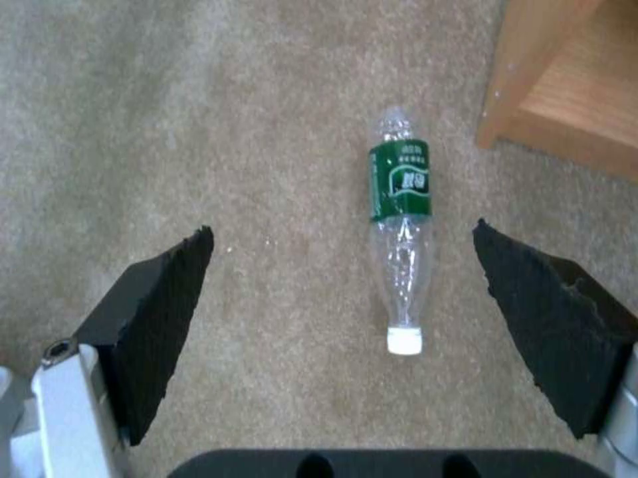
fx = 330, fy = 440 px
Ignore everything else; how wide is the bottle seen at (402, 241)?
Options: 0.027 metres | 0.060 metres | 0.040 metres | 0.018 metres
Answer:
0.060 metres
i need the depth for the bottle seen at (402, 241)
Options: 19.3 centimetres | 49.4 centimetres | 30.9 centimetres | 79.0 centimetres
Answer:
30.9 centimetres
